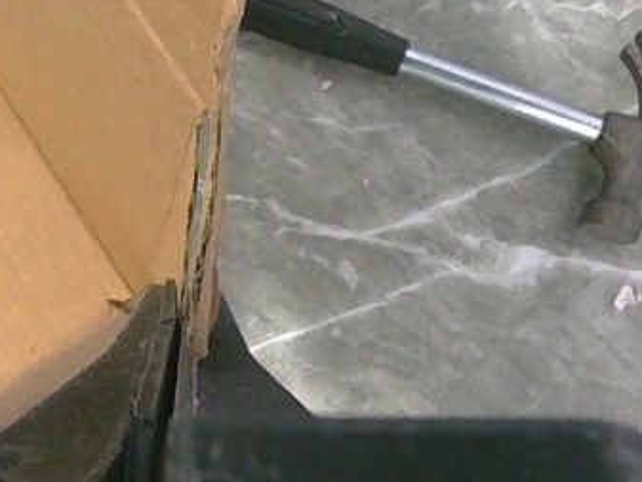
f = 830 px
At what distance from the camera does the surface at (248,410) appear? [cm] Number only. 8.4
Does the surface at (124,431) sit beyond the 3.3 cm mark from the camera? Yes.
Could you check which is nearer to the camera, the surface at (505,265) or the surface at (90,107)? surface at (90,107)
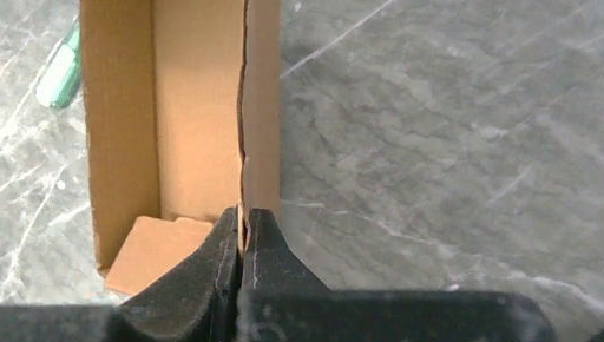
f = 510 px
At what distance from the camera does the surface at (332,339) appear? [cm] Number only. 3.2
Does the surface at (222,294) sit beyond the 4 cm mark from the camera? Yes.
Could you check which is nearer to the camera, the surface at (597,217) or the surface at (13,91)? surface at (597,217)
